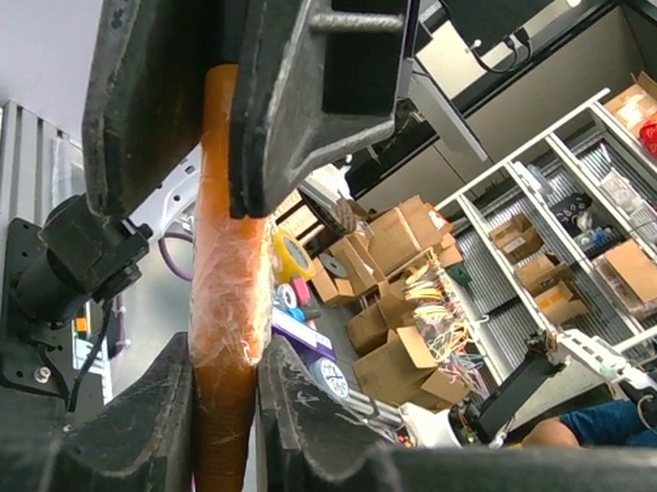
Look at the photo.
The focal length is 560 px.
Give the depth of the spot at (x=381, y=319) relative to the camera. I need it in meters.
3.49 m
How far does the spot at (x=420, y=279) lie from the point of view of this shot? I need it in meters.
3.78 m
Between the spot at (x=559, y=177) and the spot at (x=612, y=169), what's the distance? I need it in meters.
0.35 m
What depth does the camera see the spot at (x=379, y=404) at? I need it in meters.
0.99 m
